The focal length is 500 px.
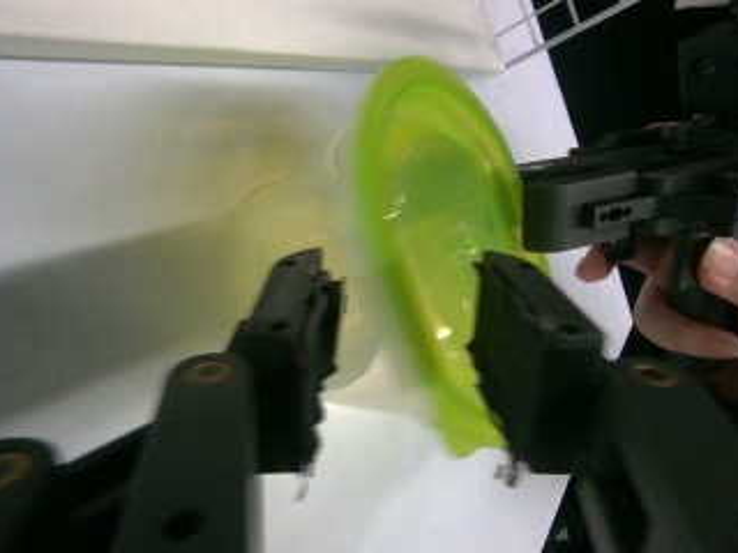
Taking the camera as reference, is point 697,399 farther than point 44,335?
No

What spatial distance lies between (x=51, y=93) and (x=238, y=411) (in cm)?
10.1

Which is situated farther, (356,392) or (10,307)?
(356,392)

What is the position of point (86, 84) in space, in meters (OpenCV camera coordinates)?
(-0.071, -0.048, 0.123)

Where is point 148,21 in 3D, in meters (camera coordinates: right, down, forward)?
(-0.057, -0.066, 0.128)

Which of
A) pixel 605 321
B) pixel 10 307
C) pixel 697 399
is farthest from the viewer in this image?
pixel 605 321

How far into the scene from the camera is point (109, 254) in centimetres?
11.9

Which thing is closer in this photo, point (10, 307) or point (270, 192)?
point (10, 307)

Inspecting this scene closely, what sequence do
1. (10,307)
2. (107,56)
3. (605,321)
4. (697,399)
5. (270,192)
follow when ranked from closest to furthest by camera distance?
(697,399)
(10,307)
(107,56)
(270,192)
(605,321)

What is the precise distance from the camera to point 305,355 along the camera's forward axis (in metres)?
0.08

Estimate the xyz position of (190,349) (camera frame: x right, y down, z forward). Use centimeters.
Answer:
(-4.7, 1.9, 13.1)

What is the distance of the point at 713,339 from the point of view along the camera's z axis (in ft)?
0.73

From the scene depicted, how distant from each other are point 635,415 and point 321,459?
0.11 meters

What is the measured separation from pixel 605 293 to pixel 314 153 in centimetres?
35.9

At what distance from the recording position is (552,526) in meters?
0.27

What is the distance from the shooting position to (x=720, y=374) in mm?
242

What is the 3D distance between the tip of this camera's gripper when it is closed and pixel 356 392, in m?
0.06

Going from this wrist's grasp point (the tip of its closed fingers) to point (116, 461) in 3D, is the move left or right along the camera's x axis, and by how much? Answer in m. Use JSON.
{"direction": "left", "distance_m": 0.040}

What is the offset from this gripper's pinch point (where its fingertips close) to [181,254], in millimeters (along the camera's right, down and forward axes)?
(-57, -13, 21)

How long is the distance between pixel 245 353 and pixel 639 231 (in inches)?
6.81

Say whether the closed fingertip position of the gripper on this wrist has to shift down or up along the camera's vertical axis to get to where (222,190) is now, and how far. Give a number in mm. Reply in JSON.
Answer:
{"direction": "up", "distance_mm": 34}

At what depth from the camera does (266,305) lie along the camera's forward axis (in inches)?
3.31

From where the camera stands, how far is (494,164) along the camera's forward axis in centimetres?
17.6

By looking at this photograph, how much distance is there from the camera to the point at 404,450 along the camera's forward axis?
19.0 centimetres

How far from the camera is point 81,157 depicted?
0.390 ft

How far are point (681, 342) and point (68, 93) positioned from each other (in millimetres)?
253

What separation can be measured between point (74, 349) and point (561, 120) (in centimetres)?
46.0
